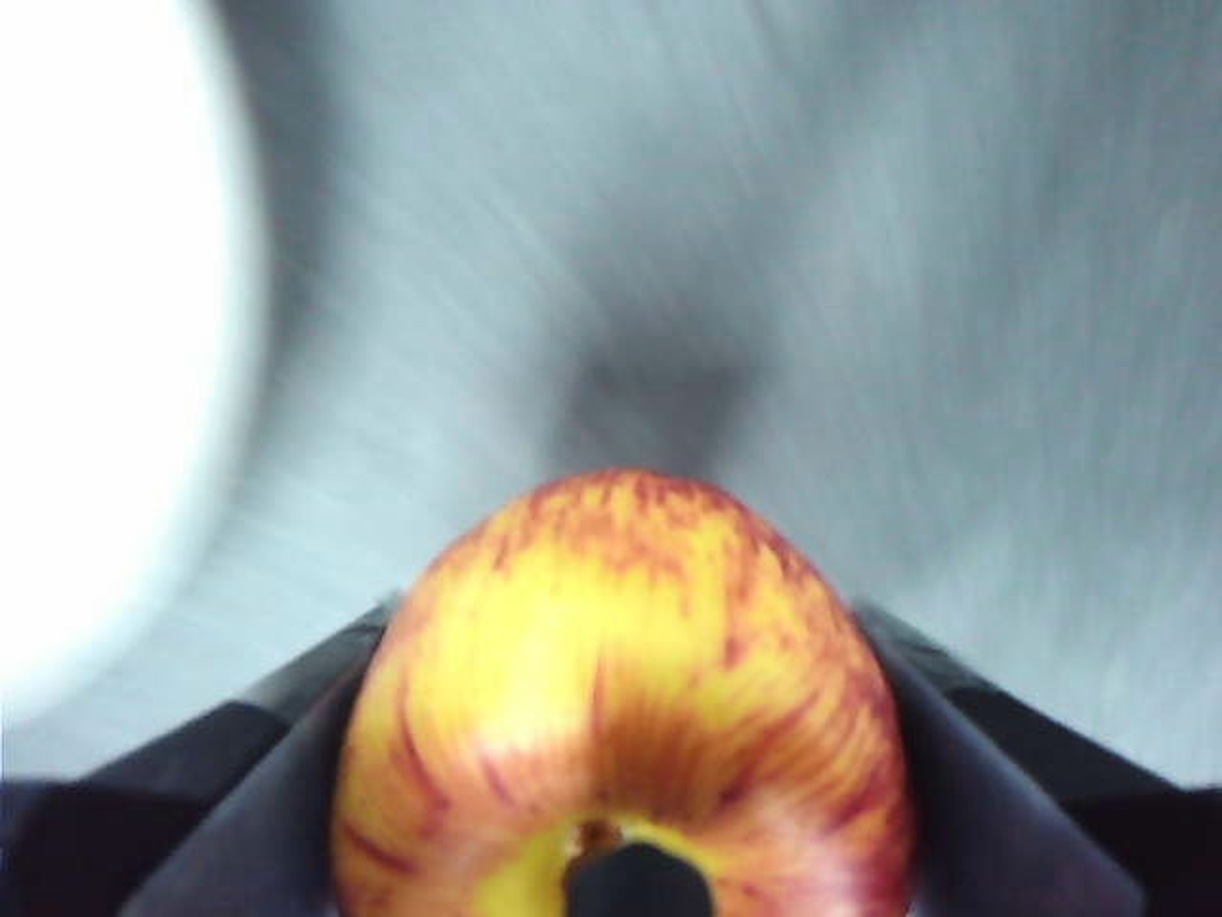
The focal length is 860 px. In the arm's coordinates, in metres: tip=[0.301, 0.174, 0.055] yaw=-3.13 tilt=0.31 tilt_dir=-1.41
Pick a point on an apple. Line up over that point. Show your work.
Apple: pixel (621, 719)
Spot straight below the gripper: (625, 622)
Offset right in the image: about 0.001 m
Offset up in the image: about 0.004 m
Image right, in the arm's axes = (cos(yaw), sin(yaw)) = (cos(-3.13), sin(-3.13)) = (-1.000, -0.012)
Image up, in the arm's axes = (-sin(yaw), cos(yaw)) = (0.012, -1.000)
Move = offset right * image right + offset up * image up = 0.001 * (-1.000, -0.012) + 0.004 * (0.012, -1.000) = (-0.001, -0.004) m
Target = tip + move = (0.301, 0.174) + (-0.001, -0.004) = (0.300, 0.170) m
Distance to move = sqrt((-0.001)^2 + (-0.004)^2) = 0.004 m
Already lined up (within 0.02 m)? 0.004 < 0.02, so yes
